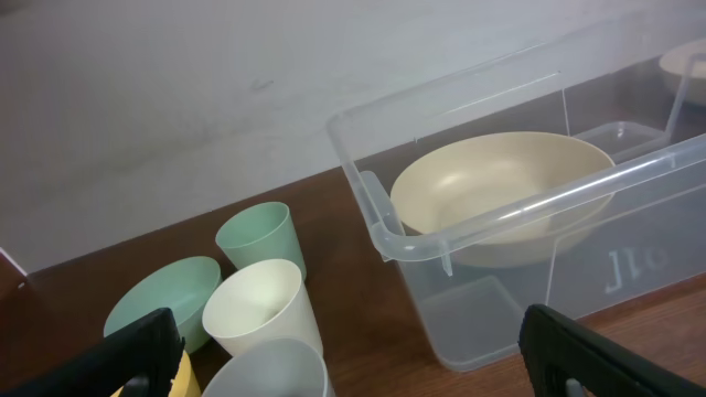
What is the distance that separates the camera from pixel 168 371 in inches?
3.53

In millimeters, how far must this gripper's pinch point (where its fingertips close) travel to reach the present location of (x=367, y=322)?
237

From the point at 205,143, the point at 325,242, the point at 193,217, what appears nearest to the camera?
the point at 325,242

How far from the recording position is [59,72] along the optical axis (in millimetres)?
514

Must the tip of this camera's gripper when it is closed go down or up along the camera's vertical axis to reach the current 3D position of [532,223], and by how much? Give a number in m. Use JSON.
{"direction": "up", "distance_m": 0.021}

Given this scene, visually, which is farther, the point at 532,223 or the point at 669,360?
the point at 669,360

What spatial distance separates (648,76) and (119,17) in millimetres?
681

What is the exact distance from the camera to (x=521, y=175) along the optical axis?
15.55 inches

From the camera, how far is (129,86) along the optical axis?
534mm

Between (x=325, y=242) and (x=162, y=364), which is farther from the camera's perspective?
(x=325, y=242)

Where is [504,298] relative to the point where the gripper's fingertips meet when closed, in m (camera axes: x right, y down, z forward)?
(0.096, 0.029, 0.131)

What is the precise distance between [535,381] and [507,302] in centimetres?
15.2

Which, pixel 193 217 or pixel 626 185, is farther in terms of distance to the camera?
pixel 193 217

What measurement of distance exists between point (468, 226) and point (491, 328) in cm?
9.8

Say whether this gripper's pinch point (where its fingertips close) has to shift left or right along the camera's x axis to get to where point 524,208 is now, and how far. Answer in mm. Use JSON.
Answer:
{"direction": "right", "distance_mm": 90}

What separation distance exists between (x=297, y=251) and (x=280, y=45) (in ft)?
1.11

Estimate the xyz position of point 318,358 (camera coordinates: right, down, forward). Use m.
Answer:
(-0.020, 0.088, 0.196)

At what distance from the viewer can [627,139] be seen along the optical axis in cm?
43.4

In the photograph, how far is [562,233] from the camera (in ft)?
0.69

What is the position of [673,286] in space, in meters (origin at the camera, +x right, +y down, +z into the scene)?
(0.237, 0.064, 0.263)

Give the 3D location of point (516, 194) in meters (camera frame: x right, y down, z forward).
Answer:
(0.178, -0.005, 0.390)

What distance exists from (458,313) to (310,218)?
12.16 inches

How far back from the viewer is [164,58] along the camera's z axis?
52.6 cm

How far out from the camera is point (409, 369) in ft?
0.88

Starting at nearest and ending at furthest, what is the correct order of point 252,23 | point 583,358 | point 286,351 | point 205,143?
point 583,358
point 286,351
point 252,23
point 205,143

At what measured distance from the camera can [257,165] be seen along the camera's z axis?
2.002ft

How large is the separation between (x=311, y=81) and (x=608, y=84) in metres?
0.41
